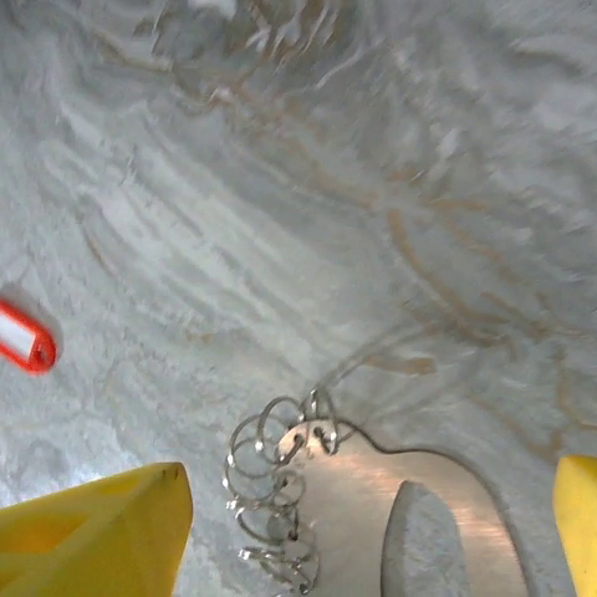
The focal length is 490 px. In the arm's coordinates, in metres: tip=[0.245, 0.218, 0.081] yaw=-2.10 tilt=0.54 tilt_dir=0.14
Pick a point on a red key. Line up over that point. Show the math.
Red key: at (8, 330)
Going straight down, the gripper lands at: (444, 403)
Gap right in the image: about -0.200 m
Gap up in the image: about 0.022 m
Image right, in the arm's axes = (cos(yaw), sin(yaw)) = (cos(-2.10), sin(-2.10)) = (-0.505, -0.863)
Image up, in the arm's axes = (-sin(yaw), cos(yaw)) = (0.863, -0.505)
Move = gap right * image right + gap up * image up = -0.200 * (-0.505, -0.863) + 0.022 * (0.863, -0.505) = (0.120, 0.161) m
New position = tip + move = (0.245, 0.218) + (0.120, 0.161) = (0.365, 0.379) m
Length of the move = sqrt(0.120^2 + 0.161^2) = 0.201 m
Lined up before moving (within 0.02 m)? 0.201 >= 0.02, so no
